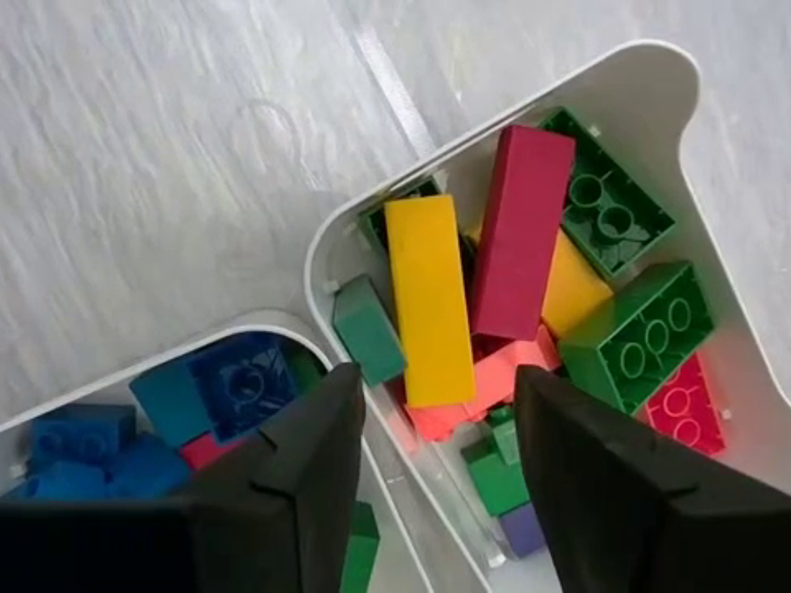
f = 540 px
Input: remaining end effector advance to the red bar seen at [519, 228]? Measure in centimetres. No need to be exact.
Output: 9 centimetres.
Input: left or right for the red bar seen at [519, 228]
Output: Right.
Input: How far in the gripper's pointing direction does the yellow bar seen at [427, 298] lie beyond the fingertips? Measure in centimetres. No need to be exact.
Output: 9 centimetres.
